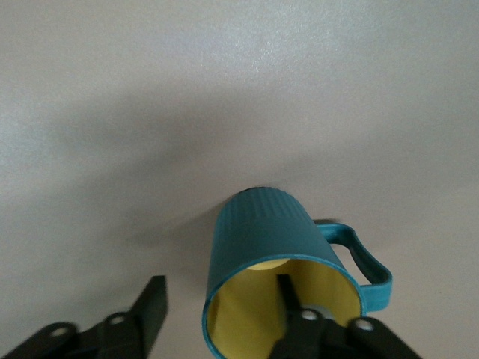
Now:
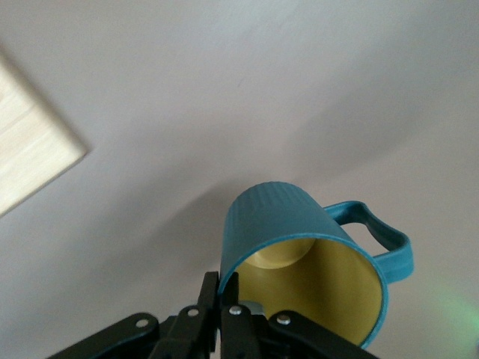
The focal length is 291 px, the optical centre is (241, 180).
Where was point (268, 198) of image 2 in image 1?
moved
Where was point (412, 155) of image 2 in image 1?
out of view
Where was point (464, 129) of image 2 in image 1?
out of view
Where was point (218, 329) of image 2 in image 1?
on the gripper
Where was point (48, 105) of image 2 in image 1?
out of view
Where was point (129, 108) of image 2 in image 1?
out of view
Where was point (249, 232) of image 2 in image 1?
moved
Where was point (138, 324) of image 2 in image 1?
on the gripper
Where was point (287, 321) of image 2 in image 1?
on the gripper
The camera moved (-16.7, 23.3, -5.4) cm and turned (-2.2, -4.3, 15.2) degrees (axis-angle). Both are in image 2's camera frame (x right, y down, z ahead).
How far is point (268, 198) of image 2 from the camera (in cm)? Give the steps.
In image 1: it moved, so can't triangulate
Depth ≈ 17.6 cm
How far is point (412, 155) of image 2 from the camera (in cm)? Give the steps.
In image 1: out of view, so can't triangulate
Depth ≈ 34.5 cm
